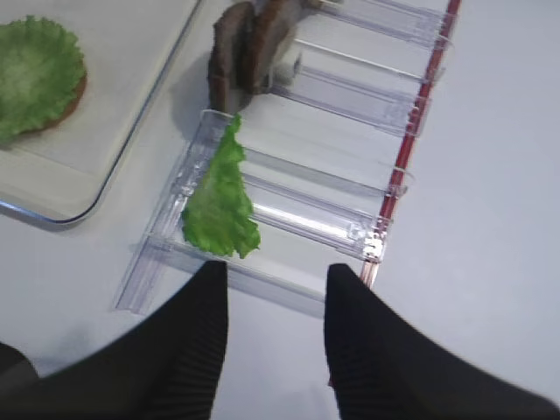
Which sits further from the lens, point (463,115) or point (47,361)? Answer in JSON.
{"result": "point (463,115)"}
Which sits further from the lens, point (499,321) or point (383,93)? Answer in JSON.
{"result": "point (383,93)"}
From the camera, how far is point (185,192)? Use millimetres. Answer in JSON.
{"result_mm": 363}
how far apart point (499,321) and point (47,361)
Use millimetres. Answer in JSON.
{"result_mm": 349}
